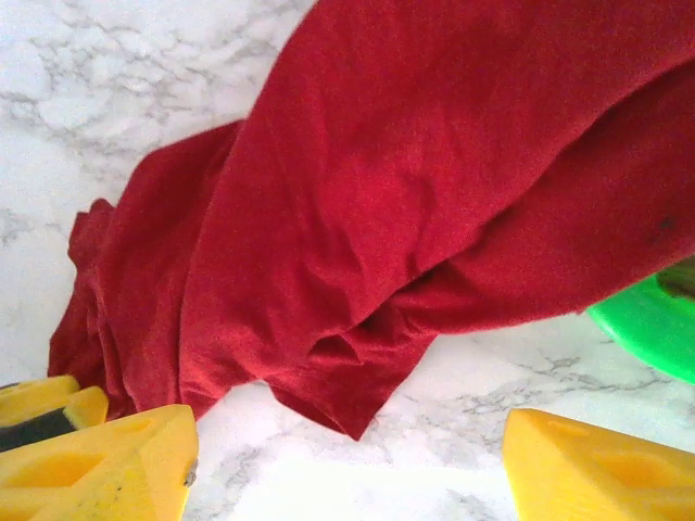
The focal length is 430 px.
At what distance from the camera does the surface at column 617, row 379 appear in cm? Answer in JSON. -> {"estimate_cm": 22.9}
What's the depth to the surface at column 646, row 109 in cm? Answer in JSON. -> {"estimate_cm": 14.9}
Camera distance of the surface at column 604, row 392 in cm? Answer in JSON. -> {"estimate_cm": 23.1}
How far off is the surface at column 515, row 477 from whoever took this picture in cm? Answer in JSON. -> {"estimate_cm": 9.0}
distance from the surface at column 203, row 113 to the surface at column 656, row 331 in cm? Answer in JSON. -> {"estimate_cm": 29.9}
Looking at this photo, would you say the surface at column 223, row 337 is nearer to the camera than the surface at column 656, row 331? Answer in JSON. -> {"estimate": false}
